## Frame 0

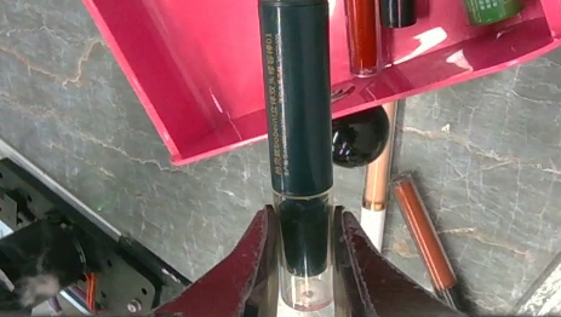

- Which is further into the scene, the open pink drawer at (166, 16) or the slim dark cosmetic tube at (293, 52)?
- That's the open pink drawer.
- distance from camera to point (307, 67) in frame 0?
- I'd estimate 12.2 cm.
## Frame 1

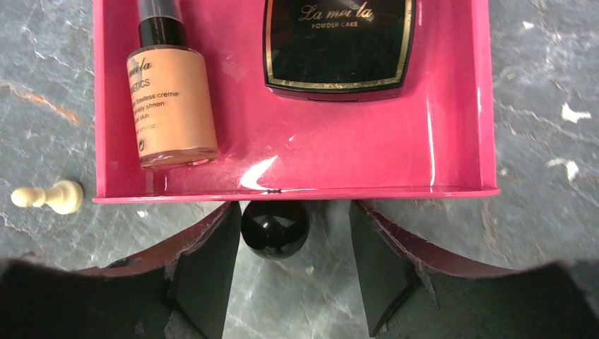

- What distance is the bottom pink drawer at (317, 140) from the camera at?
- Looks like 15.7 cm.
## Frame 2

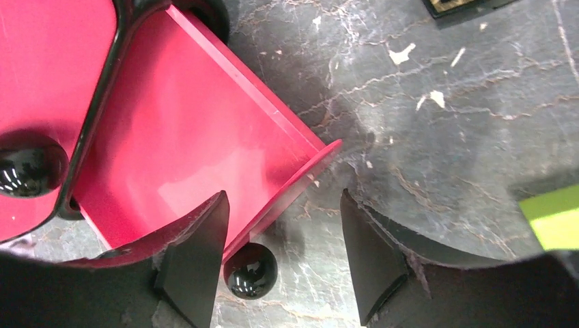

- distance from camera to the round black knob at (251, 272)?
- It's 15.1 cm away.
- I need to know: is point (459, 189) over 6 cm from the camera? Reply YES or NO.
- YES
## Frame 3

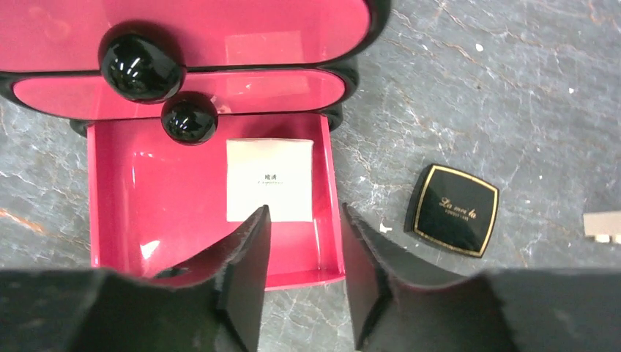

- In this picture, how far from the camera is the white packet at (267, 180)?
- Somewhere near 21.4 cm.
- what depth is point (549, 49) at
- Maybe 31.2 cm.
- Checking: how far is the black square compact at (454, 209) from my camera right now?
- The camera is 25.5 cm from the black square compact at (454, 209).
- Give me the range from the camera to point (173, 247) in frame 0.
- Approximately 40.7 cm.
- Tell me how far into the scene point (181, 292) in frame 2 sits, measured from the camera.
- Roughly 8.0 cm from the viewpoint.
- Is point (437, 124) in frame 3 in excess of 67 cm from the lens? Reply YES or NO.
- NO
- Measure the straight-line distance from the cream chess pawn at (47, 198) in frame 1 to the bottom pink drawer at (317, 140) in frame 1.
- Close to 16.3 cm.
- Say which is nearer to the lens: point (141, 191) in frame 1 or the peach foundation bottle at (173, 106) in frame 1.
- Should be the peach foundation bottle at (173, 106) in frame 1.
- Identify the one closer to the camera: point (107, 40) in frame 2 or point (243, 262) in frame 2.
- Point (107, 40) in frame 2 is in front.
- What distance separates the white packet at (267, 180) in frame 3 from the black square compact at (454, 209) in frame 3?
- Best guess: 15.3 cm.
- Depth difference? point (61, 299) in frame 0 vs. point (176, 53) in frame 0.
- I'd say 26.6 cm.
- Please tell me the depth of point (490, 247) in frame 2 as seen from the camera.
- The camera is 12.4 cm from point (490, 247) in frame 2.
